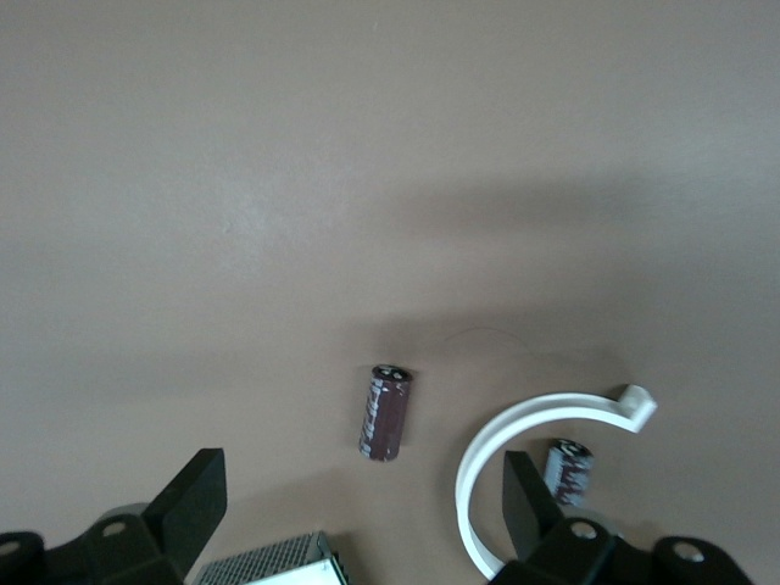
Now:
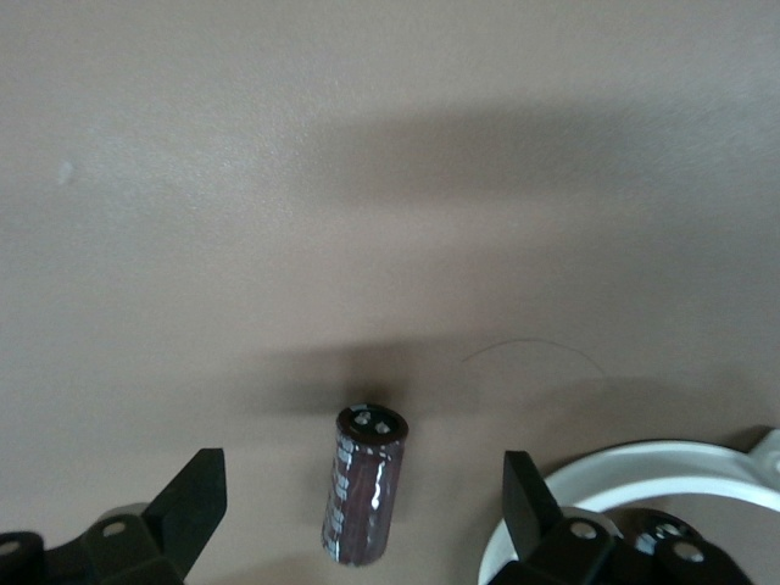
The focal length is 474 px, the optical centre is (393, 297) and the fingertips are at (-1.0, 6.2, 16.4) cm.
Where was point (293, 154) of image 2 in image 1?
[362, 213]
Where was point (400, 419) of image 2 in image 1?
[408, 374]
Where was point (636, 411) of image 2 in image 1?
[549, 374]
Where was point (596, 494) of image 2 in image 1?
[522, 417]
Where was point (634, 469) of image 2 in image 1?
[545, 406]
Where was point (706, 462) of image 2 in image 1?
[589, 403]
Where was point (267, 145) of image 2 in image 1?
[345, 209]
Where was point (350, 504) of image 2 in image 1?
[378, 420]
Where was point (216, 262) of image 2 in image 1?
[307, 276]
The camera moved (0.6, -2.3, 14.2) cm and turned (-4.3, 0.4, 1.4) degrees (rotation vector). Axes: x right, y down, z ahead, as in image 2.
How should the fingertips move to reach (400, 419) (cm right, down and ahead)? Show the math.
Match in image 1: (408, 374)
Lens distortion: small
With the camera's turn undone = (408, 374) rotated by (4.3, -0.4, -1.4) degrees = (406, 338)
Disparity in y = 338 − 419 = -81 px
Pixels from centre = 338 − 297 = 41 px
Depth = (focal length × move down − pixels from centre × move ahead) ÷ disparity = (474 × (-2.3) − 41 × 14.2) ÷ (-81) = (-1090.2 − 582.2) ÷ (-81) = -1672.4 ÷ (-81) = 20.6 cm
Right of the camera = (x − centre x) × depth ÷ focal length = (400 − 393) × 20.6 ÷ 474 = 0.3 cm
Down from the camera = (y − centre y) × depth ÷ focal length = (419 − 297) × 20.6 ÷ 474 = 5.3 cm
Offset = (right, down, depth) − fingertips = (0.3, 5.3, 20.6) − (-1.0, 6.2, 16.4) = (1.3, -0.9, 4.2) cm
If I closed now, would that point be between the fingertips? no
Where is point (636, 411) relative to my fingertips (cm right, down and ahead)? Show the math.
Match in image 1: (549, 374)
Lens distortion: small
With the camera's turn undone = (549, 374) rotated by (4.3, -0.4, -1.4) degrees = (545, 334)
Disparity in x = 545 − 636 = -91 px
Pixels from centre = 545 − 393 = 152 px
Depth = (focal length × move right − pixels from centre × move ahead) ÷ disparity = (474 × 0.6 − 152 × 14.2) ÷ (-91) = (284.4 − 2158.4) ÷ (-91) = -1874 ÷ (-91) = 20.6 cm
Right of the camera = (x − centre x) × depth ÷ focal length = (636 − 393) × 20.6 ÷ 474 = 10.6 cm
Down from the camera = (y − centre y) × depth ÷ focal length = (411 − 297) × 20.6 ÷ 474 = 5.0 cm
Offset = (right, down, depth) − fingertips = (10.6, 5.0, 20.6) − (-1.0, 6.2, 16.4) = (11.6, -1.2, 4.2) cm
If I closed now, would that point be between the fingertips? no
